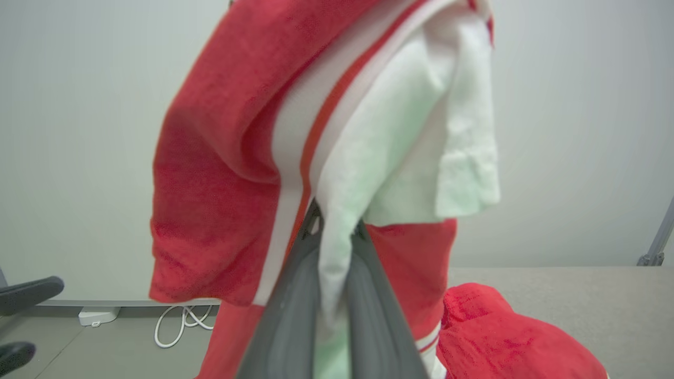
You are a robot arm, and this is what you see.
closer to camera (pixel [132, 218] vs pixel [508, 363])	pixel [508, 363]
depth reading for pixel [75, 211]	62 centimetres
pixel [562, 39] distance from viewpoint	61 centimetres
pixel [118, 355] range from camera	64 centimetres
direct distance pixel [508, 363]–pixel [118, 355]	87 centimetres
